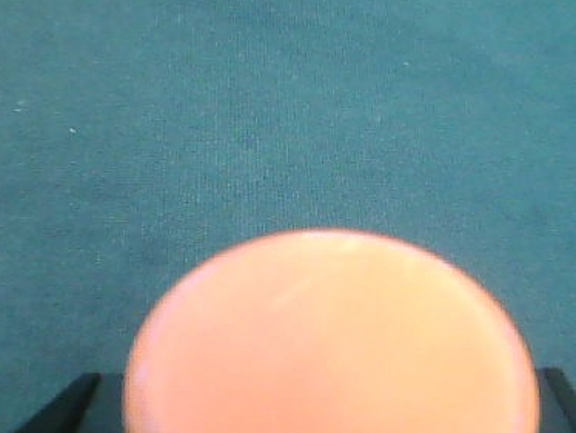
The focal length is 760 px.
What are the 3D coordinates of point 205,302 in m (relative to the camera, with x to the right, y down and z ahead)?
(-0.010, 0.010, 0.089)

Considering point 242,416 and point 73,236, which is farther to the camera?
point 73,236

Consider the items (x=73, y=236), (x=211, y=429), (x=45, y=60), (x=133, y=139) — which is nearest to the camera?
(x=211, y=429)

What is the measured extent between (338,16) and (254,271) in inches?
16.66

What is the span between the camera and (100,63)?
1.533 feet

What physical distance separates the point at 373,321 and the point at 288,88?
38.0 cm

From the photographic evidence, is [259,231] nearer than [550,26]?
Yes

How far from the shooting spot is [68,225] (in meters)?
0.402

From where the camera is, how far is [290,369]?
0.083m

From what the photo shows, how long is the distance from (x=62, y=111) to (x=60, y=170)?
0.140ft

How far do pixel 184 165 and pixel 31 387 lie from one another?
140mm

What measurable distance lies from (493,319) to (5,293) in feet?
1.102

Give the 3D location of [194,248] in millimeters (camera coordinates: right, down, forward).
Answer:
(-48, 17, 396)

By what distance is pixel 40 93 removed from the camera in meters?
0.454

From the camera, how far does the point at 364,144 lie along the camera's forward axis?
434 mm

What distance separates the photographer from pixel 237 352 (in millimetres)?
84

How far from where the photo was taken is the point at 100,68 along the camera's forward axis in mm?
465

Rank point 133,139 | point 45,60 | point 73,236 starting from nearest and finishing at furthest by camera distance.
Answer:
point 73,236 < point 133,139 < point 45,60

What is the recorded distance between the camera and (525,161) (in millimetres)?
427

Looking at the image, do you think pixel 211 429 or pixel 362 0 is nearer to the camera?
pixel 211 429

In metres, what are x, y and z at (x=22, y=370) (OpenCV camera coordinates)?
(-0.123, 0.071, 0.359)

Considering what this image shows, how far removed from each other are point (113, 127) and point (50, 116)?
3.8 centimetres

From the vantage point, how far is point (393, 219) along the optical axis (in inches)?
15.98
